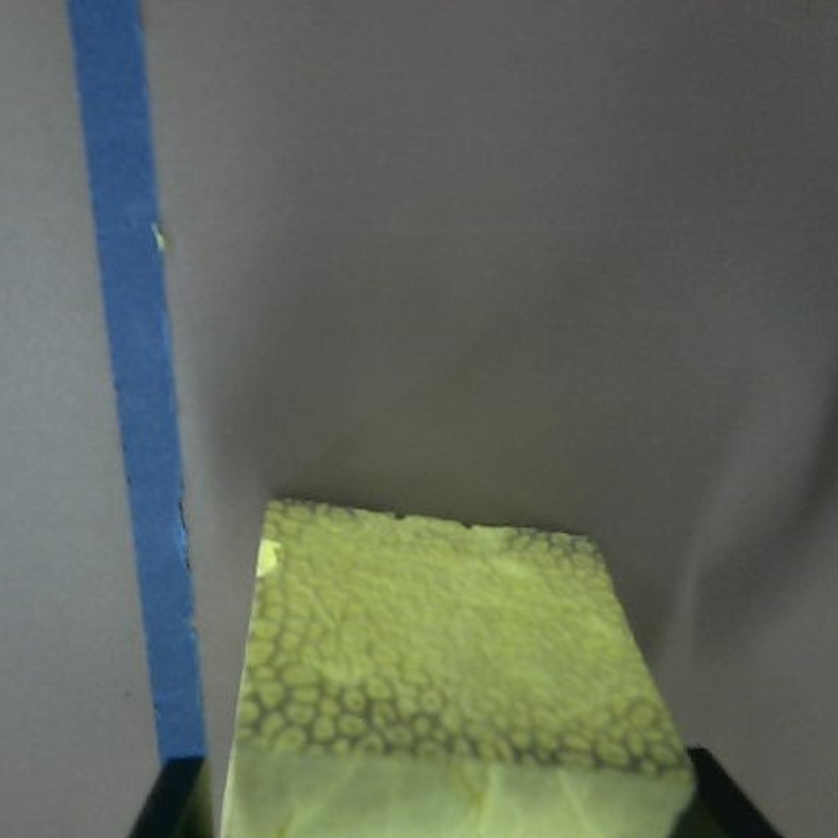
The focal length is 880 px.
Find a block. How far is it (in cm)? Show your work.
Position in the image: (437, 724)
Opposite edges: (237, 705), (686, 756)
Apparent size = √((686 − 237)² + (756 − 705)²) = 452 px
Physical size ≈ 5.7 cm
Distance = focal length × physical size ÷ apparent size = 880 × 5.7 ÷ 452 = 11.1 cm
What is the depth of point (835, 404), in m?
0.152
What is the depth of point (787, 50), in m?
0.125
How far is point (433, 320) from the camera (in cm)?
14.3
